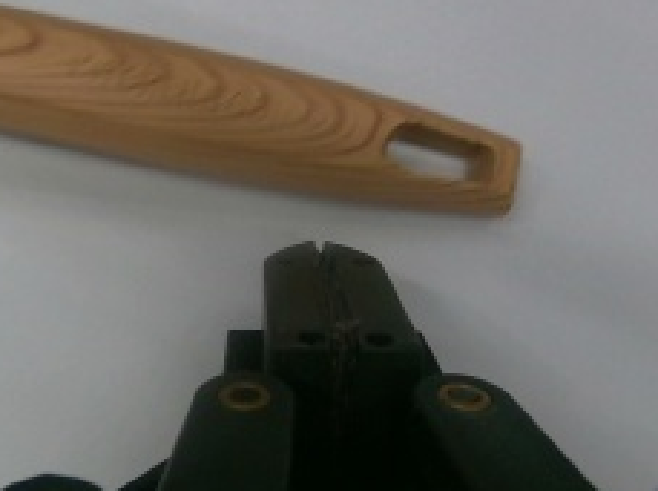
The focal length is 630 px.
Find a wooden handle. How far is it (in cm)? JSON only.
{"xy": [150, 101], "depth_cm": 11.0}
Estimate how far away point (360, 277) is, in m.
0.094
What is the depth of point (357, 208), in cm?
13.2
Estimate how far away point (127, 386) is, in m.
0.118
